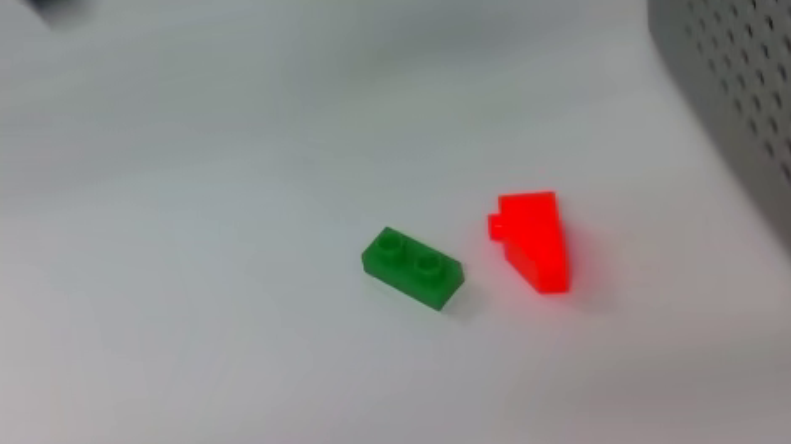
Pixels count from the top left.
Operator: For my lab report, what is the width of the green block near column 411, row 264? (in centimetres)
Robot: 1.8 centimetres
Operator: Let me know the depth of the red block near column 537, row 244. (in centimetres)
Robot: 33.0 centimetres
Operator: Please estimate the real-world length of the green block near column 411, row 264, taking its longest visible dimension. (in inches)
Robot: 1.3 inches
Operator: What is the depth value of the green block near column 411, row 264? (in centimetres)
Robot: 34.0 centimetres
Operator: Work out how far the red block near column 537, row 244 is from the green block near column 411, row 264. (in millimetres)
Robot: 41 millimetres
